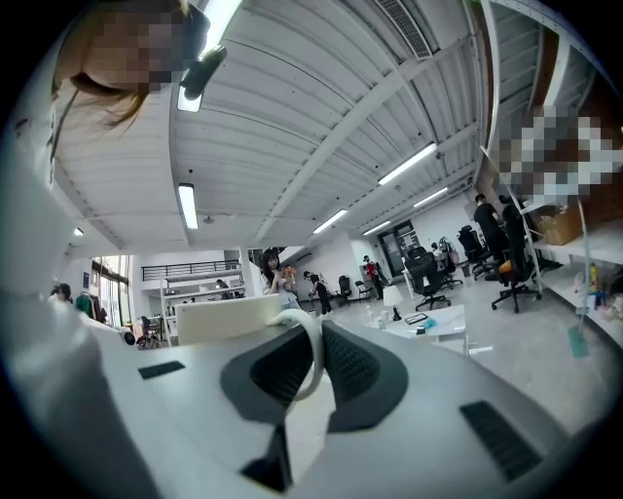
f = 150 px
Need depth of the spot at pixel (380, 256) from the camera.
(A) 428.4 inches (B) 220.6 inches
B
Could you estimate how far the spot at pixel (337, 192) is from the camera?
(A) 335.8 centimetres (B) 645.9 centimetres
A
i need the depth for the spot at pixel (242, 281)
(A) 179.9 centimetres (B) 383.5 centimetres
B
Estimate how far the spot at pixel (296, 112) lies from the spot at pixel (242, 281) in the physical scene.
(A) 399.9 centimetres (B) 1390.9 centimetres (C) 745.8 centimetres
A
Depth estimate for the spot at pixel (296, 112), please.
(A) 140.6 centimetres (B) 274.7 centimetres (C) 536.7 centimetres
A
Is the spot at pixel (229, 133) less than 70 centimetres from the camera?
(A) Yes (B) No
B
